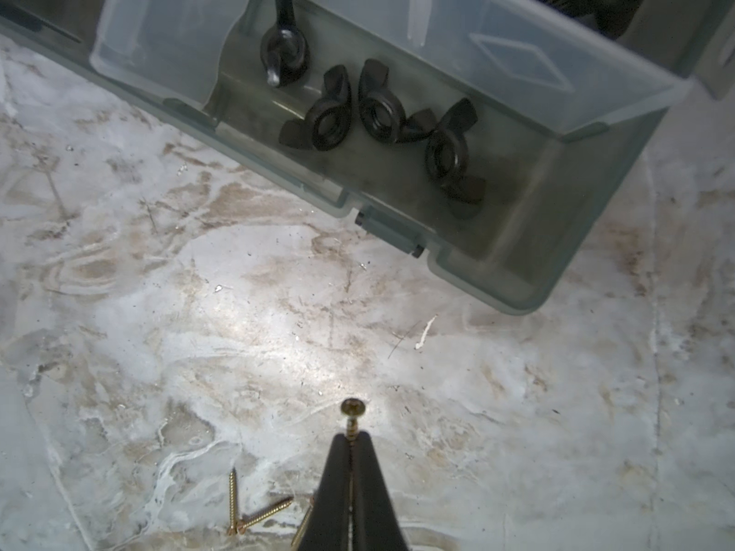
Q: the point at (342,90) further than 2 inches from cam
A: Yes.
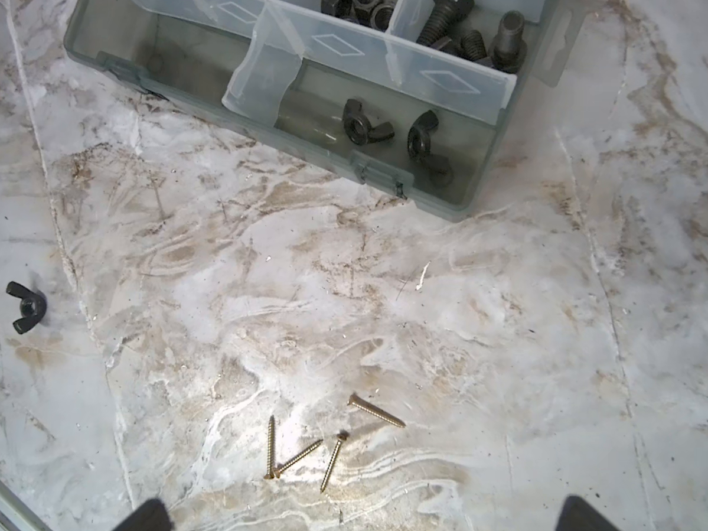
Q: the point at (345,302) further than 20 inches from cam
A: No.
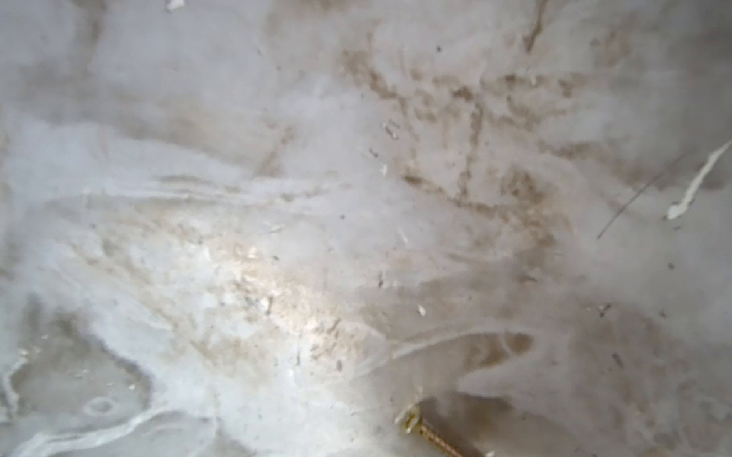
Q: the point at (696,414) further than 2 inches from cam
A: Yes.
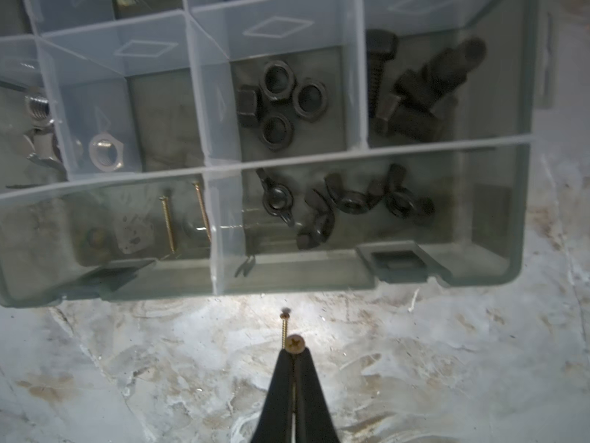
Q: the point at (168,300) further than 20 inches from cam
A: No.
